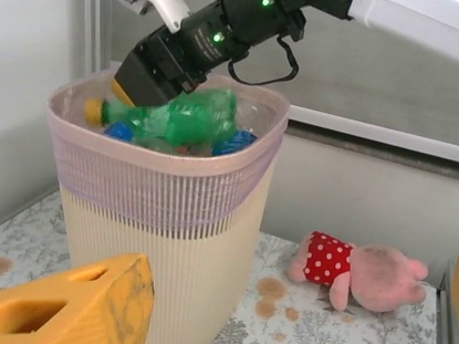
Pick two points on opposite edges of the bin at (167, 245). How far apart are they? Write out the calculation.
Actual span ≈ 23.4 cm
Edges: (64, 214), (261, 220)
Apparent span = √((261 - 64)² + (220 - 214)²) = 197 px
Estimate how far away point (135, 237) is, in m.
0.456
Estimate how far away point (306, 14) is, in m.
0.757
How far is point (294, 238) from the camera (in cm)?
94.0
